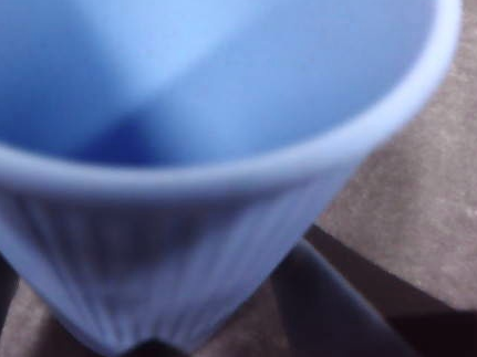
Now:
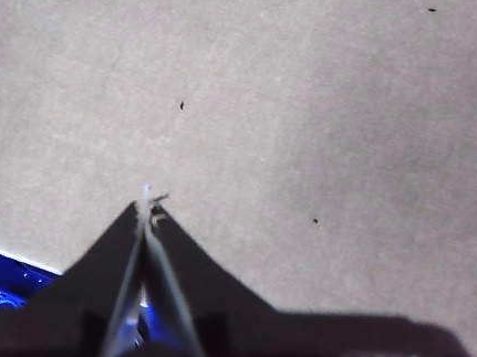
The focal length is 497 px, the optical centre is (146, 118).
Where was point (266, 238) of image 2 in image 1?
out of view
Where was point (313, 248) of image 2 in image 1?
out of view
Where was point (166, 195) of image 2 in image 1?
out of view
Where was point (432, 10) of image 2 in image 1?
out of view
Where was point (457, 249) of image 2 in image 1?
out of view
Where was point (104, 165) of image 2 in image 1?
out of view
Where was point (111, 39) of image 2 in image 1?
out of view
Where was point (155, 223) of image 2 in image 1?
on the gripper
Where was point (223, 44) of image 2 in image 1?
out of view
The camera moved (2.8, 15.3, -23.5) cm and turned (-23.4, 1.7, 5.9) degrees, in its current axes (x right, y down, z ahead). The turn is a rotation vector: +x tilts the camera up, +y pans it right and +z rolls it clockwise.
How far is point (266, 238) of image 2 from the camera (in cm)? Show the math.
Same point in image 1: out of view, so can't triangulate
Estimated depth ~ 31.6 cm
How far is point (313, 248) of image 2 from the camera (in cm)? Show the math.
Same point in image 1: out of view, so can't triangulate
Estimated depth ~ 31.3 cm
